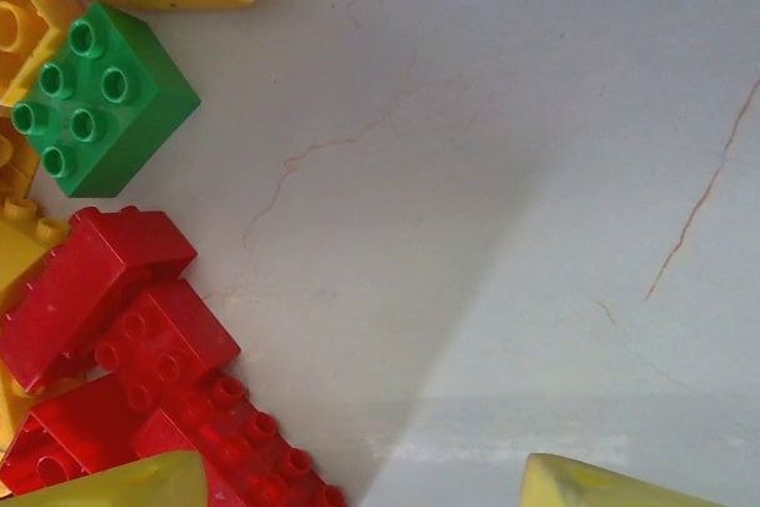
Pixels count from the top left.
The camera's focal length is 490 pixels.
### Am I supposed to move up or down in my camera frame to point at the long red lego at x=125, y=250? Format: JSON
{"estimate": "up"}

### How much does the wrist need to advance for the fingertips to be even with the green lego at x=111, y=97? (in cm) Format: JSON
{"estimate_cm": 7.4}

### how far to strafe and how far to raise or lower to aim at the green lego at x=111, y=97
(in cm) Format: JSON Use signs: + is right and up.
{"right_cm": -6.9, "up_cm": 6.2}

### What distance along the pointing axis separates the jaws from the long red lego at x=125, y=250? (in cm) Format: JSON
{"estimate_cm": 5.8}

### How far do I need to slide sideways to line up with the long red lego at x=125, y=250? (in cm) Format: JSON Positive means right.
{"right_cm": -6.6}

